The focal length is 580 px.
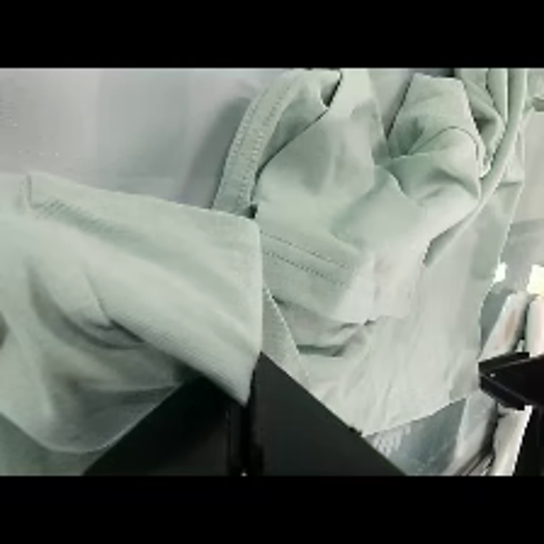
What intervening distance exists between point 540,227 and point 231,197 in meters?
0.565

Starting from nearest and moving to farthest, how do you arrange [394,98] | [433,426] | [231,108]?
1. [231,108]
2. [394,98]
3. [433,426]

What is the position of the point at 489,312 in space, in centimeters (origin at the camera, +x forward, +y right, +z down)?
(61.8, 25.0, 3.2)

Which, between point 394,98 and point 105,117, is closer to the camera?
point 105,117

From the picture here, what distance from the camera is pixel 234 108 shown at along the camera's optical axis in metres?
0.239

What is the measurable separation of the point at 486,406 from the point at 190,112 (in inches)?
24.59

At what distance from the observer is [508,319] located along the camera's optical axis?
69.1cm

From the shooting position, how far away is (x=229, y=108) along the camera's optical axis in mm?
237

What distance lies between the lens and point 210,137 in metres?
0.233

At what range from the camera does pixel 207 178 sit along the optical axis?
237 mm

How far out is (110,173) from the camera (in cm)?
20.0

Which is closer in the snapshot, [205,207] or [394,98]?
[205,207]

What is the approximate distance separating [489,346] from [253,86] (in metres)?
0.511

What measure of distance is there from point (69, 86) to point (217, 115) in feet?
0.223

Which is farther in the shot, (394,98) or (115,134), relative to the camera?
(394,98)

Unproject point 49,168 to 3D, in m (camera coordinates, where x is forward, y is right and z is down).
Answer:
(0.182, -0.063, -0.035)

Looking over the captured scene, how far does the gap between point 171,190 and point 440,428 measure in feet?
1.541

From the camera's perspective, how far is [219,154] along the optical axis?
239mm

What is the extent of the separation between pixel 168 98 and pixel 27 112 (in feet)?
0.183

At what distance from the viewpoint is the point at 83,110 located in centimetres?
18.6

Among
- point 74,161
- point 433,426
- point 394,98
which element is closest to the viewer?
point 74,161

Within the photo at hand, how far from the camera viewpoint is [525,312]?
74.5cm

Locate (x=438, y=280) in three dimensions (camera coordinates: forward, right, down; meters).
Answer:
(0.456, 0.144, -0.001)
